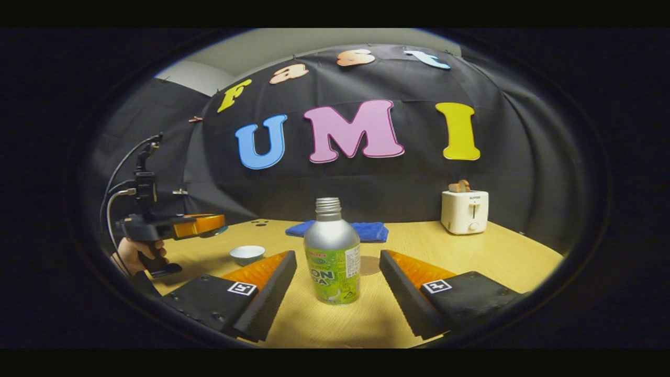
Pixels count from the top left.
1. Estimate the distance from the camera to the bench at pixel 470,262. Tell me briefly.
About 24.0 centimeters.
2. Estimate the distance from the camera to the point at 440,104. Tell me briefly.
About 44.6 centimeters.
3. Estimate the distance from the camera to the toaster at pixel 465,211. Tell me briefly.
About 36.0 centimeters.
4. Estimate the distance from the camera to the point at 445,284. Tell me briefly.
About 6.9 centimeters.
5. Estimate the distance from the camera to the point at 234,117. Tell me briefly.
About 74.0 centimeters.
